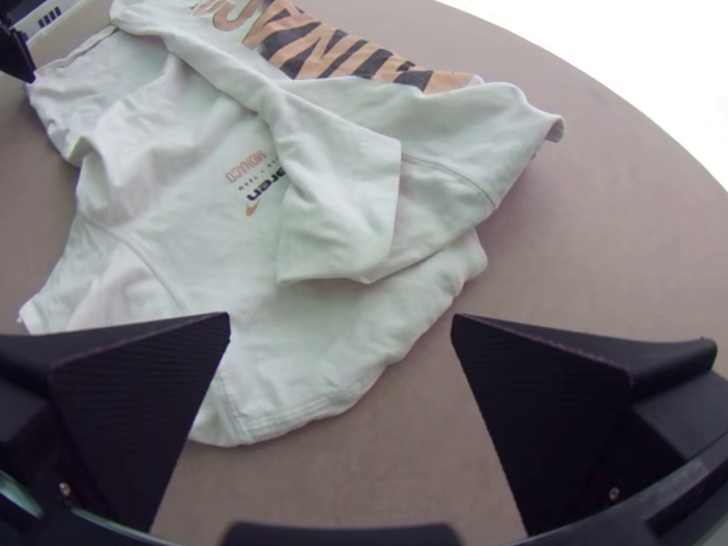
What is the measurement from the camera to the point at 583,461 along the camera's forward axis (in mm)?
50

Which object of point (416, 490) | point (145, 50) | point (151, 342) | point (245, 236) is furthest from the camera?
point (145, 50)

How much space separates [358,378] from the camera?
19.1 centimetres

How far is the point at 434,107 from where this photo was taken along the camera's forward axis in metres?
0.231

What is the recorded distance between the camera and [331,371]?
0.629 ft

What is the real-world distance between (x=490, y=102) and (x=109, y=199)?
0.946ft

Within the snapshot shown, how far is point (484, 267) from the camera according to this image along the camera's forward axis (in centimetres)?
22.4

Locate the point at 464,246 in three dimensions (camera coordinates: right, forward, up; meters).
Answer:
(0.063, 0.216, 0.016)

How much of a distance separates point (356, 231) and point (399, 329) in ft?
0.197

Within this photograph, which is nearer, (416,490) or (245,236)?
(416,490)

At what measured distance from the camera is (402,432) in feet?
0.649

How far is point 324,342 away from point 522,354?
0.467 feet

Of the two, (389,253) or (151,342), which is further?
(389,253)

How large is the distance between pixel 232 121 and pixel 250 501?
0.283 meters

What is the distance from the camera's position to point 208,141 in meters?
0.251

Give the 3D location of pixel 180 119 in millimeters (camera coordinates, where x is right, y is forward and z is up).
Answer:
(-162, 263, 133)

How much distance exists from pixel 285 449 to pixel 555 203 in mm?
269

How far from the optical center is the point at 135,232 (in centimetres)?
21.9

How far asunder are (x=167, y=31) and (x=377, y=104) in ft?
0.878

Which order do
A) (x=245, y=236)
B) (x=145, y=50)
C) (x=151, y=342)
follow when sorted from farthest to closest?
(x=145, y=50) → (x=245, y=236) → (x=151, y=342)

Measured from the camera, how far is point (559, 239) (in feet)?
0.819

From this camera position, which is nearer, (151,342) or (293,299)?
(151,342)

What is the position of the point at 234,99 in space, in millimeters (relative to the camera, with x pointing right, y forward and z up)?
(-111, 266, 147)
